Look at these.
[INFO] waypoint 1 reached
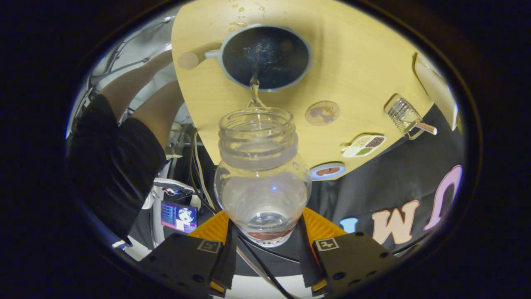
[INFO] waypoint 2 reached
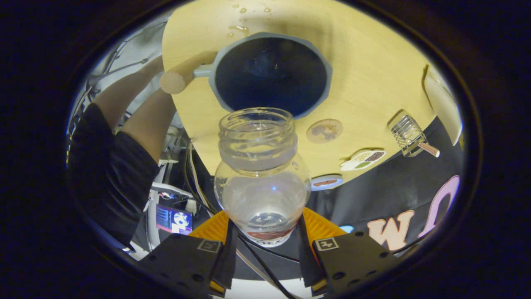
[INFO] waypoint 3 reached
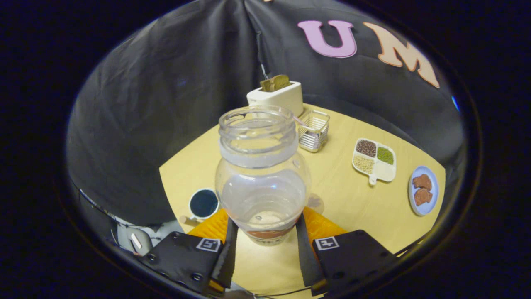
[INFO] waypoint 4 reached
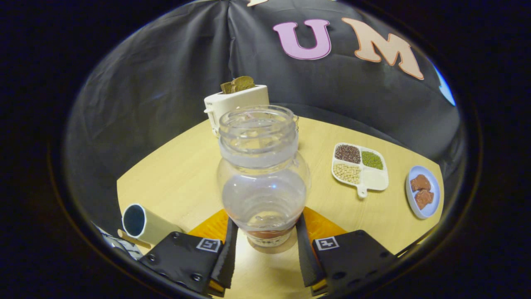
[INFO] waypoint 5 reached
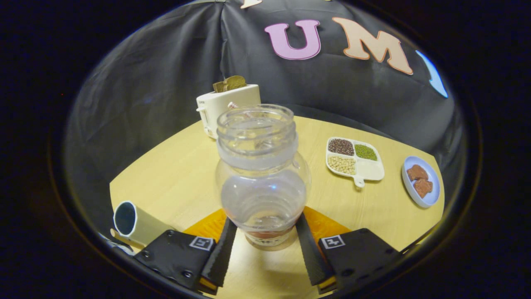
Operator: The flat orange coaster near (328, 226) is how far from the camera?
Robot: Around 92 mm.
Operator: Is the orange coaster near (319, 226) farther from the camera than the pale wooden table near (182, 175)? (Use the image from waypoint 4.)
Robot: No.
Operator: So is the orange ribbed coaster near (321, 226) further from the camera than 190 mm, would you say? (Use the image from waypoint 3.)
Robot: No.
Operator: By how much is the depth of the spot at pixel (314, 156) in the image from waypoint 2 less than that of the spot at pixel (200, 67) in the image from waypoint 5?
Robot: 192 mm.
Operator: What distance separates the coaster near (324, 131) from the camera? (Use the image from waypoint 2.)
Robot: Around 281 mm.
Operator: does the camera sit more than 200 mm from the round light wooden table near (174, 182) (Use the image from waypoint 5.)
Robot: Yes.
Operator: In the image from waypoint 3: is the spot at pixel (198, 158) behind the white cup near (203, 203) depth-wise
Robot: Yes.
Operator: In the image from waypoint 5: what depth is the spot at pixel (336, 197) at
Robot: Around 214 mm.
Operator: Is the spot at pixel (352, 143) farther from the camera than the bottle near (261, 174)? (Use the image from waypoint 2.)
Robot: Yes.
